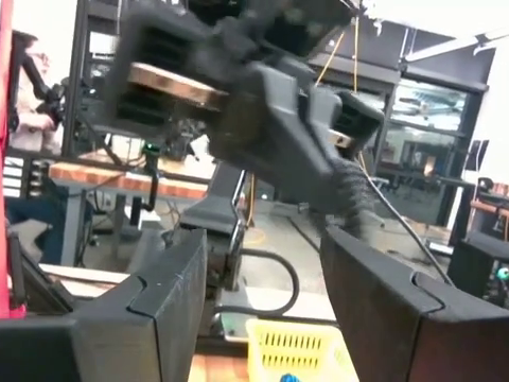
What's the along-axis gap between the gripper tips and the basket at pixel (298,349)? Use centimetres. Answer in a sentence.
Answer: The gripper's remaining advance to be level with the basket at pixel (298,349) is 20.6 cm.
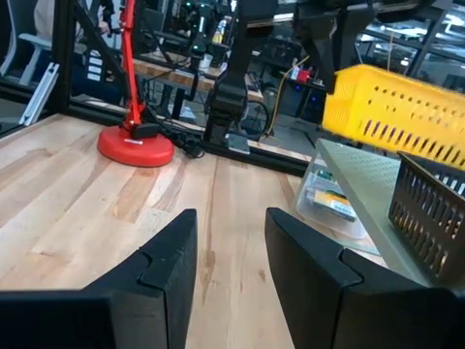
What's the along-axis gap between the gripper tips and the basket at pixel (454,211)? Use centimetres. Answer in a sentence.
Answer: The gripper's remaining advance to be level with the basket at pixel (454,211) is 5.6 cm.
